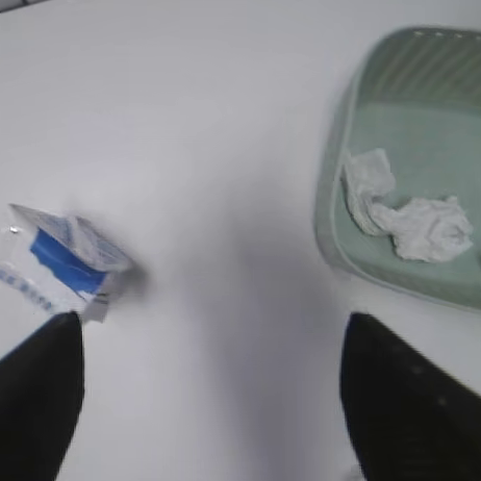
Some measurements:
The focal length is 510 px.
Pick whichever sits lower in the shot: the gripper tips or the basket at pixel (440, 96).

The gripper tips are lower in the shot.

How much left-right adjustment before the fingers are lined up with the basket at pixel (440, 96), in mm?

About 159 millimeters to the right, I think.

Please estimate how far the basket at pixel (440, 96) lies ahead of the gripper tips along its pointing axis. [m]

Looks like 0.259 meters.

